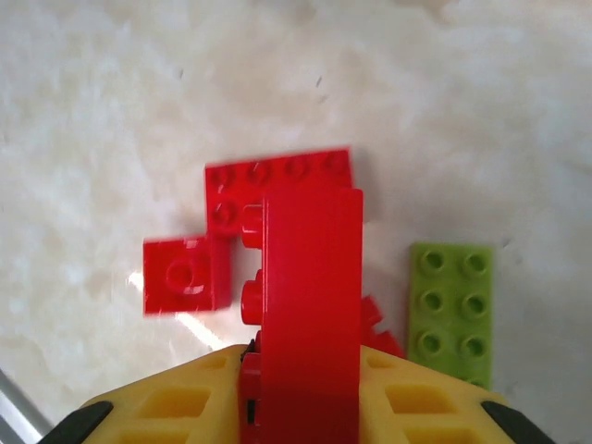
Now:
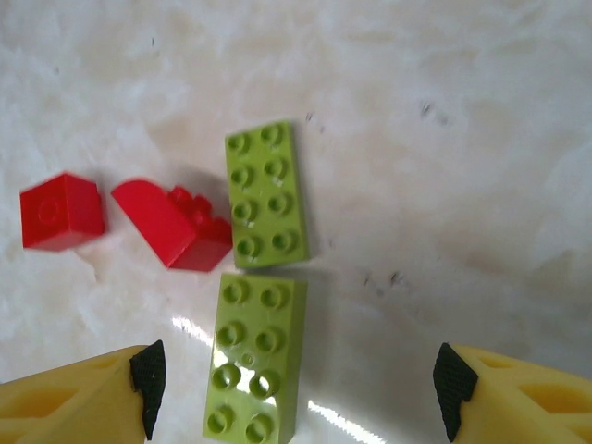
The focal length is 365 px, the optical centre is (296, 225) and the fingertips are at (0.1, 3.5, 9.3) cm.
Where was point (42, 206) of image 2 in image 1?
[171, 267]
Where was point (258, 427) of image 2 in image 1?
out of view
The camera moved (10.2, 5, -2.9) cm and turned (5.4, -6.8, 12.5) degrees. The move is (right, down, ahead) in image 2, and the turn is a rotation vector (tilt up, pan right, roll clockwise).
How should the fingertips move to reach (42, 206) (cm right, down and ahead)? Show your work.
Same point in image 1: (171, 267)
Lens distortion: small
With the camera's turn undone = (171, 267) rotated by (-5.4, 6.8, -12.5) degrees = (231, 322)
Shift in x = 231 - 42 = 189 px
Pixels from centre = 231 - 296 = -65 px
Depth = (focal length · move right - pixels from centre · move ahead) / shift = (365 · 10.2 - (-65) · (-2.9)) / 189 = (3723 - 188.5) / 189 = 3534.5 / 189 = 18.7 cm
Right of the camera ≈ -13.2 cm
Down from the camera ≈ -1.0 cm
From the fingertips = (right, down, depth) - fingertips = (-13.2, -1.0, 18.7) - (0.1, 3.5, 9.3) = (-13.3, -4.5, 9.4) cm
Would closing now pinch that exact spot? no
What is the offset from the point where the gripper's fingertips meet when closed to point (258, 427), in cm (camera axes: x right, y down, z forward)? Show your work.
Same point in image 1: out of view, so can't triangulate
Depth ≈ 13.1 cm
Right of the camera = (x - centre x) · depth / focal length = (258 - 296) · 13.1 / 365 = -1.4 cm
Down from the camera = (y - centre y) · depth / focal length = (427 - 225) · 13.1 / 365 = 7.2 cm
From the fingertips = (right, down, depth) - fingertips = (-1.4, 7.2, 13.1) - (0.1, 3.5, 9.3) = (-1.5, 3.7, 3.8) cm
Would closing now pinch that exact spot? no
